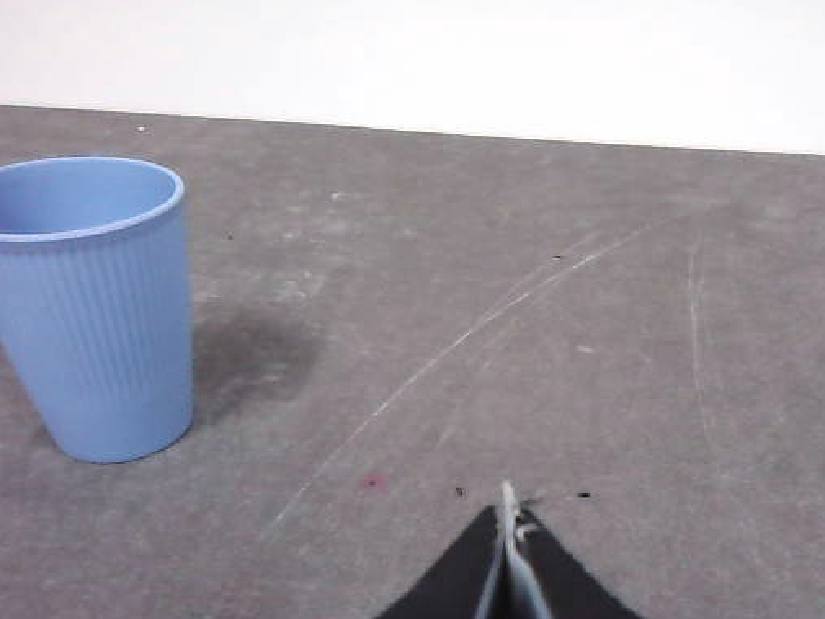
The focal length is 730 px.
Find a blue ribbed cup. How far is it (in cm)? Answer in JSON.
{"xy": [79, 237], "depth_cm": 24.0}
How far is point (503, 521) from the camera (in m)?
0.121
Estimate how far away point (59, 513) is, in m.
0.281
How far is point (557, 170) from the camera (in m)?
0.652
